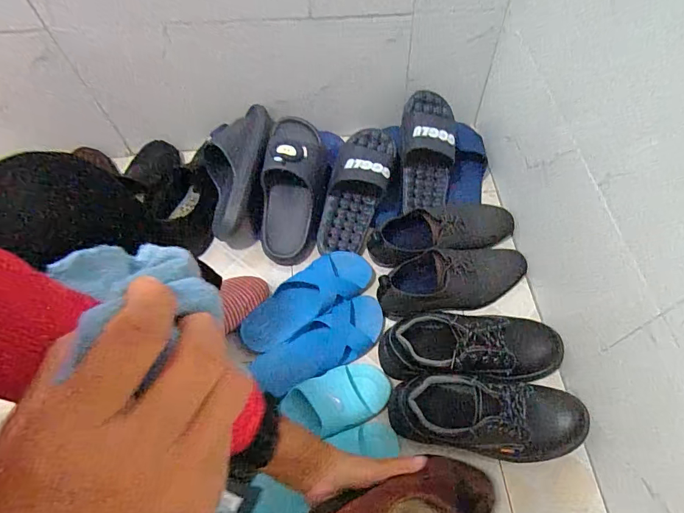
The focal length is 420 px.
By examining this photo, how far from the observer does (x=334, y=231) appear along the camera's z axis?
810 millimetres

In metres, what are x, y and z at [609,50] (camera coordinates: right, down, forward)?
(0.489, -0.377, 0.721)

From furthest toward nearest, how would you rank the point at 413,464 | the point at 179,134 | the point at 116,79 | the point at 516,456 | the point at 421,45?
1. the point at 179,134
2. the point at 116,79
3. the point at 421,45
4. the point at 516,456
5. the point at 413,464

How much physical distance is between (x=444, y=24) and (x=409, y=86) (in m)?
0.164

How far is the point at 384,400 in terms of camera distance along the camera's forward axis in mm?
663

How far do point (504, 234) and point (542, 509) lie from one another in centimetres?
45.7

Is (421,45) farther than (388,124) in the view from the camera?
No

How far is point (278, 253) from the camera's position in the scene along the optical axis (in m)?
0.812

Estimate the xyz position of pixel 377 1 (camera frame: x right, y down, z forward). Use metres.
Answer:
(0.061, -0.428, 0.705)

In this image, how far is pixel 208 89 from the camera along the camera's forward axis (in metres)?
0.973

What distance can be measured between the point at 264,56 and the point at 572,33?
1.940 ft

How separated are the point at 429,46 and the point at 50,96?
75.8 cm

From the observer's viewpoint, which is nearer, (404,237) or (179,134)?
(404,237)

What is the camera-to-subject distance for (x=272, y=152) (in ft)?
2.515

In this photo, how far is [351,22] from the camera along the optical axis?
0.757 metres

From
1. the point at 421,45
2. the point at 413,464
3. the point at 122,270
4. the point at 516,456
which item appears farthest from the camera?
the point at 421,45

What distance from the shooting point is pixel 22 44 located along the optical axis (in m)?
0.827

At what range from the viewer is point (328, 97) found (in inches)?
37.26

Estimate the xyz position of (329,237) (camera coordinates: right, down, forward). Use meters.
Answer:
(-0.020, -0.037, 0.809)

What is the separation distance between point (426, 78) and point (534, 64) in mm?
216

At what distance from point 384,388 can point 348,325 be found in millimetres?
119

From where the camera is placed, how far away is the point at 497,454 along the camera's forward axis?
594 millimetres
